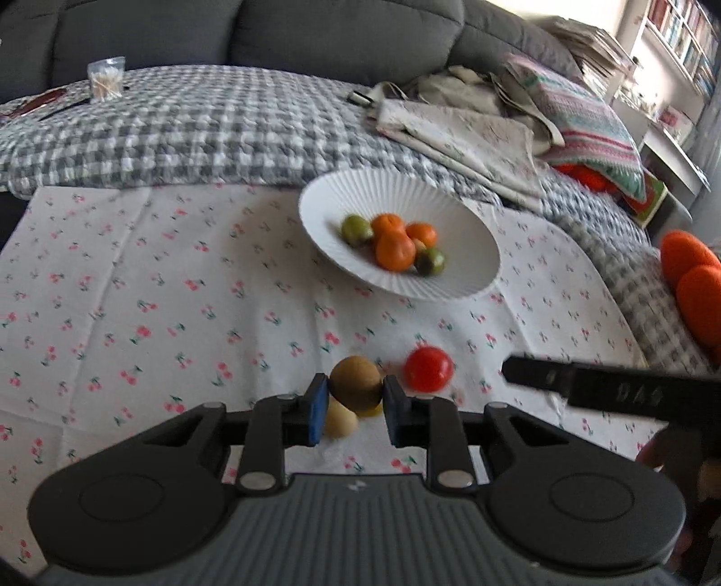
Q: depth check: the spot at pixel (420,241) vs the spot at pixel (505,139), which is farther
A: The spot at pixel (505,139), I'd say.
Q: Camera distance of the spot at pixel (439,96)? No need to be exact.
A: Looks like 60 cm.
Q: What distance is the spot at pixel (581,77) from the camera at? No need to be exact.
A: Approximately 79 cm.
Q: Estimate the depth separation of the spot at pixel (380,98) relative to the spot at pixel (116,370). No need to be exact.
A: About 43 cm.
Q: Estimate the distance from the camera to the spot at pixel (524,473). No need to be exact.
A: Estimated at 6 cm.
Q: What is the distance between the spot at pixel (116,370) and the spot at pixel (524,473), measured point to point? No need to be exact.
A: That's roughly 25 cm.
